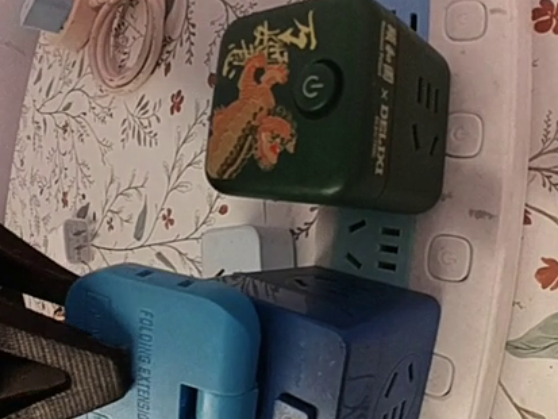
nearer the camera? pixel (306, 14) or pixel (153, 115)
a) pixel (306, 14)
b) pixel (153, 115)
a
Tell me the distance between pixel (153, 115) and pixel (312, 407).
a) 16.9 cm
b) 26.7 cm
b
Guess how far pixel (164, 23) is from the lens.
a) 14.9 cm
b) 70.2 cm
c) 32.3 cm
c
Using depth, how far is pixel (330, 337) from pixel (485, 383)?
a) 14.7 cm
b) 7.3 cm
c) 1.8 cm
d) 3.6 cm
b
